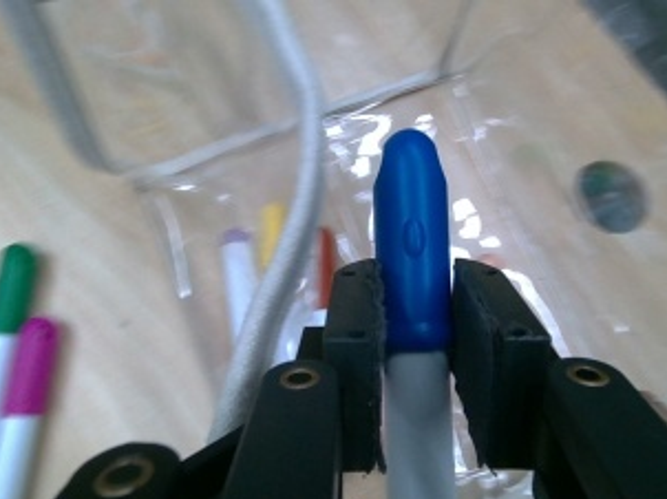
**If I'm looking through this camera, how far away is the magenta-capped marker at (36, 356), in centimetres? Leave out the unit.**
23.0

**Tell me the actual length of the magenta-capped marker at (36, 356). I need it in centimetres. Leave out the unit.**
4.5

